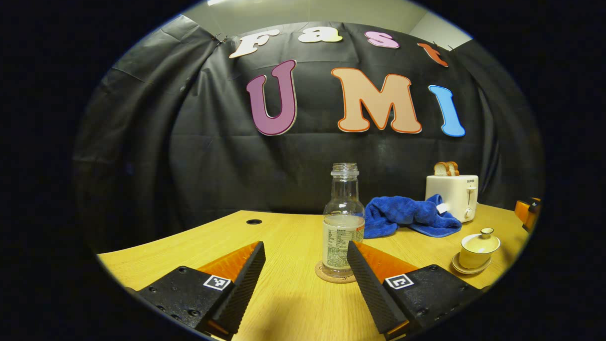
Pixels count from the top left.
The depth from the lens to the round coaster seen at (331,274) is 18.6 centimeters.
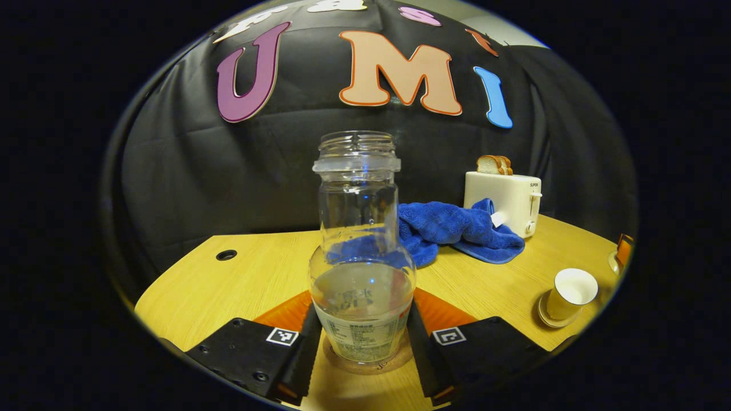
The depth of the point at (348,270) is 7.8 centimeters.
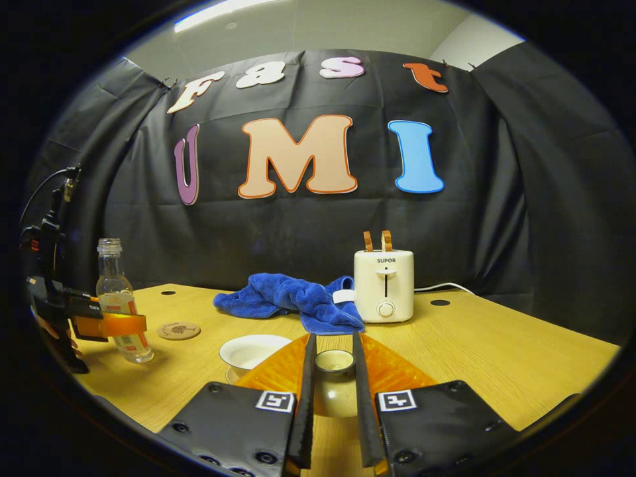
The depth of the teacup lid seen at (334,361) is 10.7 centimeters.
